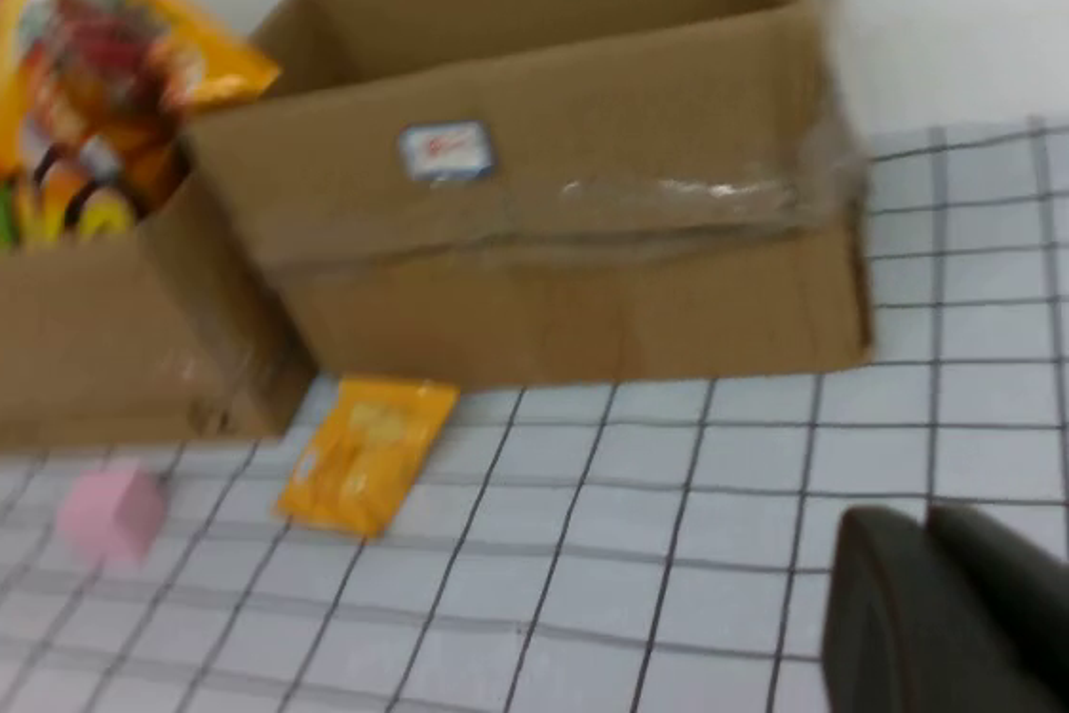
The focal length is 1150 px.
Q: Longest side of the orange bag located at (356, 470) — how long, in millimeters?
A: 80 mm
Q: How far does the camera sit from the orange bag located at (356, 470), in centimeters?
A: 54.7 cm
